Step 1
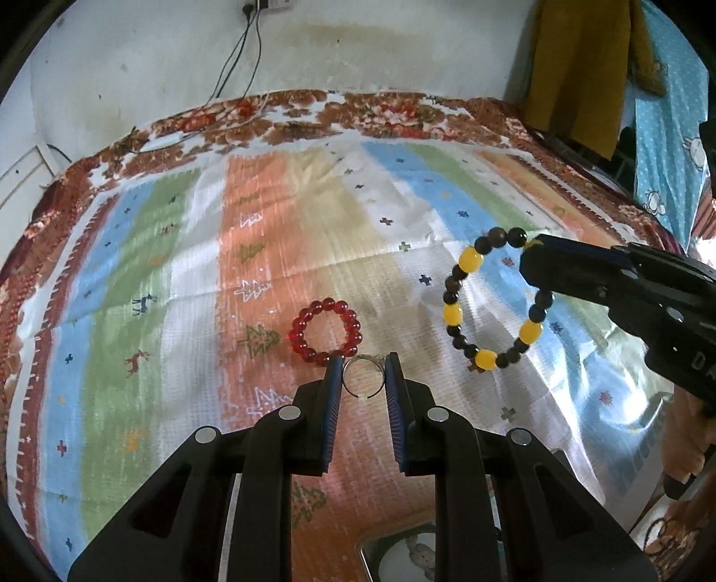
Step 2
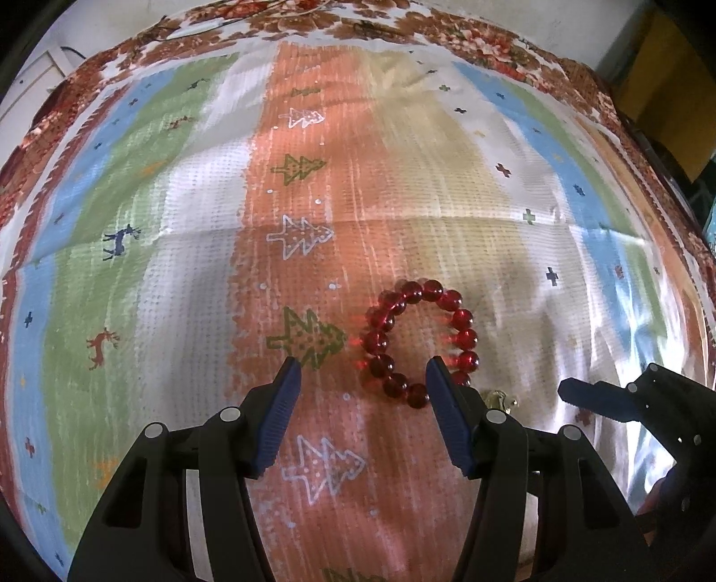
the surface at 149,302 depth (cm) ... 13
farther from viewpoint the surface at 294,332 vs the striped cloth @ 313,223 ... striped cloth @ 313,223
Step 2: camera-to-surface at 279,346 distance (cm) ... 14
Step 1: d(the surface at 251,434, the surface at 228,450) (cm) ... 1
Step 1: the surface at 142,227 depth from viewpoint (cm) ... 35
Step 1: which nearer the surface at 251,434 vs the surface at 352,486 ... surface at 251,434
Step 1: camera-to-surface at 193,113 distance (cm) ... 64
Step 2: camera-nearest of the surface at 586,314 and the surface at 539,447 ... surface at 539,447
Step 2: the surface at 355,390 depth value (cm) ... 14
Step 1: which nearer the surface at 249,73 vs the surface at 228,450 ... surface at 228,450
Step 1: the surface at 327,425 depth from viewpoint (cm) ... 8
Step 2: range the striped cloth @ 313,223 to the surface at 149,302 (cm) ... 12
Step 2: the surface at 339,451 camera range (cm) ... 12
